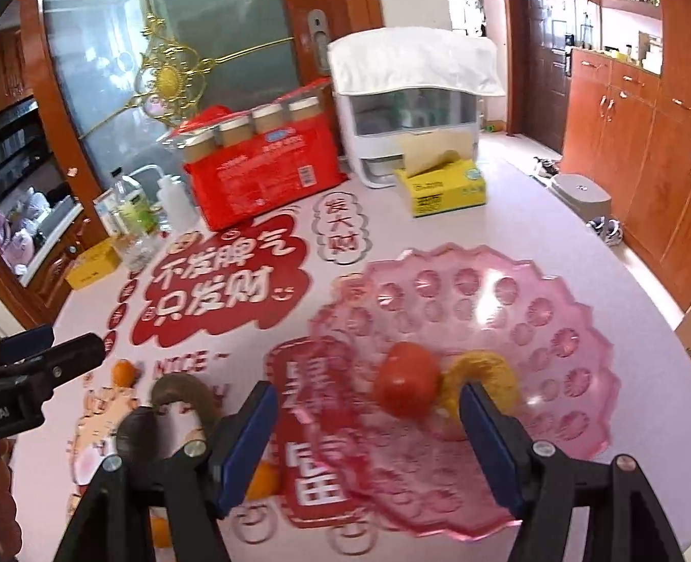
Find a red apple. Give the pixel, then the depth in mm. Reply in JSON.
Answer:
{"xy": [408, 380], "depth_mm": 237}

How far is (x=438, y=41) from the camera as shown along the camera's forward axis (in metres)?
0.396

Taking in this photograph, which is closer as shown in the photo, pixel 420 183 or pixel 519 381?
pixel 519 381

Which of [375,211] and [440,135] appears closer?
[440,135]

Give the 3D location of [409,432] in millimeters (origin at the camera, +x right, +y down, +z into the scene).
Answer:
(56, 135, 251)

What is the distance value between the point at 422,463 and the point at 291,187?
0.515 meters

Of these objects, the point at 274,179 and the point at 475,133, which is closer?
the point at 475,133

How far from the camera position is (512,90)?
2.318 metres

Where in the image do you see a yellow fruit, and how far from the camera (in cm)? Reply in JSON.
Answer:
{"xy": [489, 375], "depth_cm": 21.6}

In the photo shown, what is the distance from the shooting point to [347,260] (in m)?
0.444

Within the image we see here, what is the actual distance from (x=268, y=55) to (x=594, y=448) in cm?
81.6

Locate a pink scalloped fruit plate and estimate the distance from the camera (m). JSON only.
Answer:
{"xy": [561, 309], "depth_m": 0.250}

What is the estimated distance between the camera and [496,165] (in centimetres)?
58.8

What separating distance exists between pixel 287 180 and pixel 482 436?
1.843 ft

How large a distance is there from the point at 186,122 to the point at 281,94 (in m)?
0.236

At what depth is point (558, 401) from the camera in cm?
20.9

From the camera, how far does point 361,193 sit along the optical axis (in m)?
0.576

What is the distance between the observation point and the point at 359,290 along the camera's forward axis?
0.310m

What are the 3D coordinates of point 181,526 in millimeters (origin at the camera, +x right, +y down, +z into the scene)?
(-37, 52, 44)

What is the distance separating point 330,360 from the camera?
27.3 centimetres
